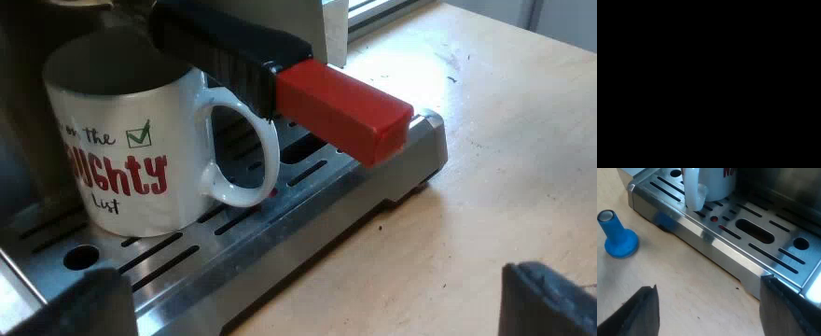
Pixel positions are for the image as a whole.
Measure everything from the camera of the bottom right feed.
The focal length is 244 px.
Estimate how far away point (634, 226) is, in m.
0.411
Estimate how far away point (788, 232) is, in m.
0.311
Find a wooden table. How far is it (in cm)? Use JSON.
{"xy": [693, 284], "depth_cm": 34.1}
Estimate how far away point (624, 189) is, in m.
0.464
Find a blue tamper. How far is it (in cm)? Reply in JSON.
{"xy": [617, 237], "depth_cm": 35.4}
